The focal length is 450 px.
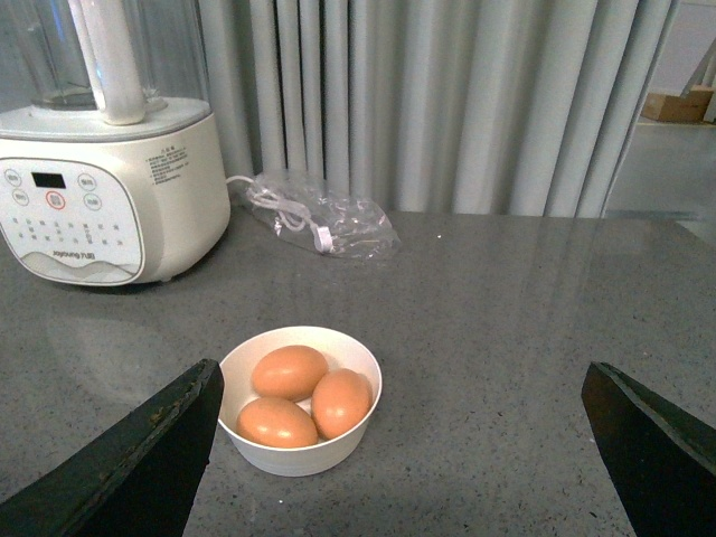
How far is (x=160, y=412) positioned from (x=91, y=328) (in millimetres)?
419

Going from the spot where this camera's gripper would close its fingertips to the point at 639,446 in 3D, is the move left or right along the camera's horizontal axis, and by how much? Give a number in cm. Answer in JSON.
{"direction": "right", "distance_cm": 4.5}

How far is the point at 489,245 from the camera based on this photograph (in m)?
0.607

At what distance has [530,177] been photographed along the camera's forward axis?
2.245 feet

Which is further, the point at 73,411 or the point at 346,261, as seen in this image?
the point at 346,261

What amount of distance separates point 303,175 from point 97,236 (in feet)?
1.035

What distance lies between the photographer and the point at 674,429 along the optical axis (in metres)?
0.076

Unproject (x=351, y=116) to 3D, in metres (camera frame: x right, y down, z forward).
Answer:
(-0.010, -0.224, 0.635)

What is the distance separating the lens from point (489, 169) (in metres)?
0.670

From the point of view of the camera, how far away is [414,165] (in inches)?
26.71

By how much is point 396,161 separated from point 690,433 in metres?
0.652

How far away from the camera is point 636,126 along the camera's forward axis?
618 millimetres

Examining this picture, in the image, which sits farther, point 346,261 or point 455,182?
point 455,182

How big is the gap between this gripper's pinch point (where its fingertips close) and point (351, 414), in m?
0.208

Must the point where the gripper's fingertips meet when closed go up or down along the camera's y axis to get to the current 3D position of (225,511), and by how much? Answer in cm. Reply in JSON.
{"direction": "down", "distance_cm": 12.5}

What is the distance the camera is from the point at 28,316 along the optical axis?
44.7 cm

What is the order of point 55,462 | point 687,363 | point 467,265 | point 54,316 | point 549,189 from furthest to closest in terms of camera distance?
point 549,189 → point 467,265 → point 54,316 → point 687,363 → point 55,462

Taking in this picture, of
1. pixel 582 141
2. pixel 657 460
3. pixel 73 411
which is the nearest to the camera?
pixel 657 460

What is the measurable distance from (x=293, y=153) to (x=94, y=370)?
0.412 metres

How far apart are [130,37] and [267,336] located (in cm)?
29.2

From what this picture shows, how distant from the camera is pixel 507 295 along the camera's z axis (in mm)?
494

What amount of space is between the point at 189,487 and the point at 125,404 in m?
0.308

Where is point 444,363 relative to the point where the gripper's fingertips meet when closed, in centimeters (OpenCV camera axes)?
(6.8, 5.6, 29.4)

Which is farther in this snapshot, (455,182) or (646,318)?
(455,182)

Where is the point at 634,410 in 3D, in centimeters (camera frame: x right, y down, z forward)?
(5.2, 2.6, 8.3)

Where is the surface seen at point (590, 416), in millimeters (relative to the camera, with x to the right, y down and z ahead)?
(52, 32, 99)

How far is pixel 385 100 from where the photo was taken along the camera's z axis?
0.639 m
